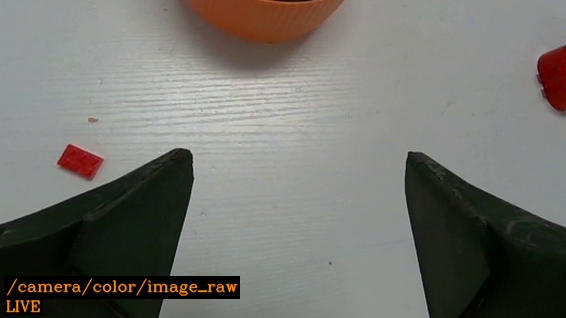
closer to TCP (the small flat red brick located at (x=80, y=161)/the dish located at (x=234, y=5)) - The dish.
